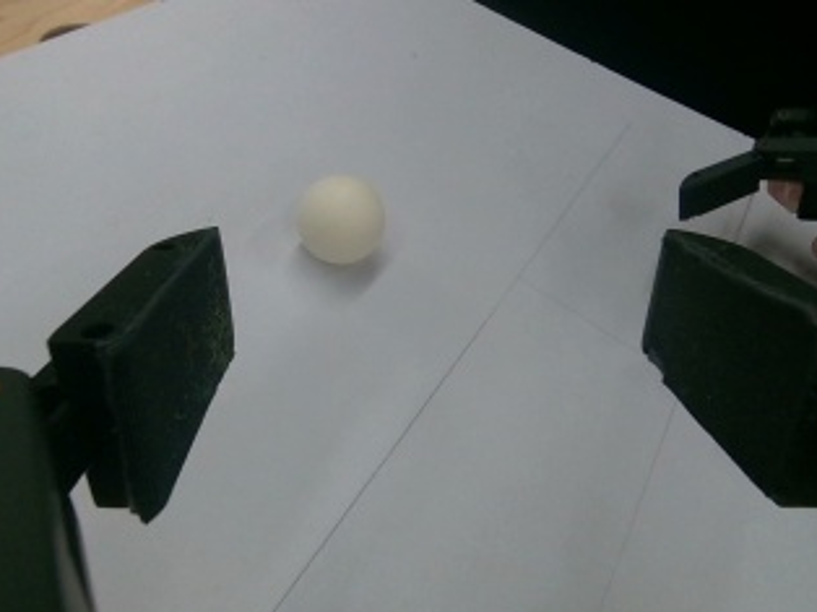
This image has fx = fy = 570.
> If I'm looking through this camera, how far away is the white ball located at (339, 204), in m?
0.239 metres.
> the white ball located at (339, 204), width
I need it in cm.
3.6 centimetres.
